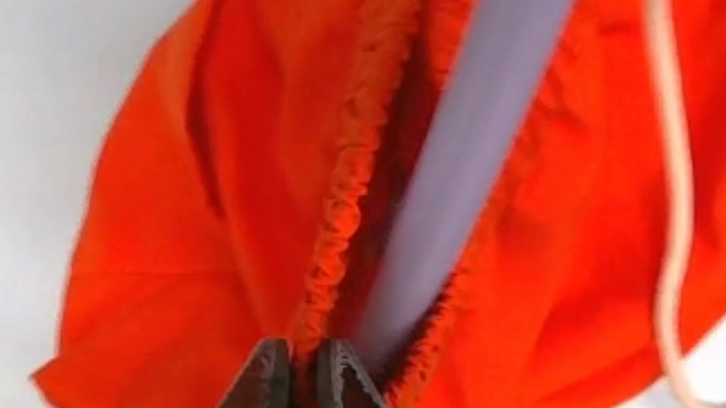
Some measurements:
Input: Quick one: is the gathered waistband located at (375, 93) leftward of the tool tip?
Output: No
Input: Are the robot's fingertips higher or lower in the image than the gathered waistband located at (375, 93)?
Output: The robot's fingertips are lower in the image.
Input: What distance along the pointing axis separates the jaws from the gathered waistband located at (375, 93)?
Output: Around 1.3in to go.
